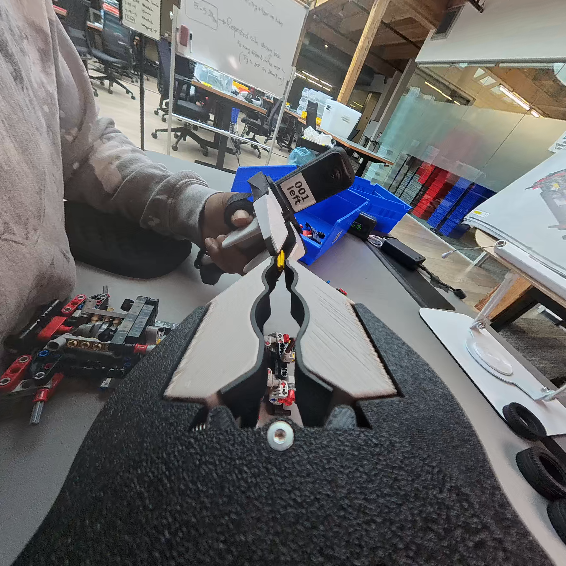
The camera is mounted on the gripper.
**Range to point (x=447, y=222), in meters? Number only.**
4.410

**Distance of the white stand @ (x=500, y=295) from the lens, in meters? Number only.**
0.411

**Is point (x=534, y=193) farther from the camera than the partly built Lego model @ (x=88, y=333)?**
yes

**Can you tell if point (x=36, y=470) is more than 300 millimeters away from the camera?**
no

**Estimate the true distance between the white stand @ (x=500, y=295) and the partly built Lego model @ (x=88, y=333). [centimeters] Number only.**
57.5

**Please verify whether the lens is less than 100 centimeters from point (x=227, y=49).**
no

